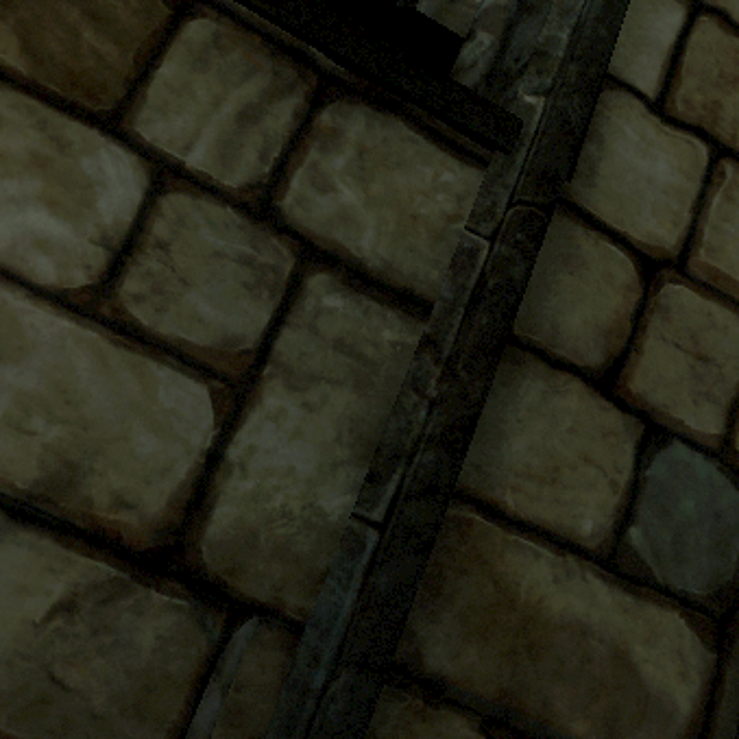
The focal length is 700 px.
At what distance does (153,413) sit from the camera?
1202 mm

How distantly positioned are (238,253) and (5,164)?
1.44ft

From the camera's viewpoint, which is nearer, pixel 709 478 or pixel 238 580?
pixel 238 580

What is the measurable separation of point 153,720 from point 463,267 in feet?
3.45

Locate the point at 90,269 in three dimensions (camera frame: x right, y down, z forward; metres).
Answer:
(-0.50, -0.18, 1.24)

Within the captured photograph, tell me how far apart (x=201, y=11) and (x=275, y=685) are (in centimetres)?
130

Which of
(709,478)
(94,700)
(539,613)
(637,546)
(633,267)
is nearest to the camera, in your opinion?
(94,700)

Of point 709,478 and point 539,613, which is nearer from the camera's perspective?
point 539,613

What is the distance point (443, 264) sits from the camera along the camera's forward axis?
1503 mm

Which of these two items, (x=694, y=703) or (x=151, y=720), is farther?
(x=694, y=703)

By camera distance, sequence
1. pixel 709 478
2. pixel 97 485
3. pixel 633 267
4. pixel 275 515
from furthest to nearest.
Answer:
pixel 633 267, pixel 709 478, pixel 275 515, pixel 97 485

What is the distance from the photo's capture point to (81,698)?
1.02 metres

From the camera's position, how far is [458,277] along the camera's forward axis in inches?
58.9

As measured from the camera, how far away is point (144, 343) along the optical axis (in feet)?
4.07

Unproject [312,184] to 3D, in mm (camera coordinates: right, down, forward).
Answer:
(-121, -352, 1452)

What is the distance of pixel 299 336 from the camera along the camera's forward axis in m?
1.35

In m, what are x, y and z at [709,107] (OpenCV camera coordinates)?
(0.78, -0.59, 1.89)

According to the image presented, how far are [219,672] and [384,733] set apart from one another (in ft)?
1.05

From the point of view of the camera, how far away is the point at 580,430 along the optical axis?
1.50 meters

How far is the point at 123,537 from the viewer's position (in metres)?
1.12

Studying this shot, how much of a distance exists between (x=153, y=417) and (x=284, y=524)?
301 mm

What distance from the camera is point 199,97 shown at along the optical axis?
143 cm

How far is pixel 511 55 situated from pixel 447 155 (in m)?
0.35
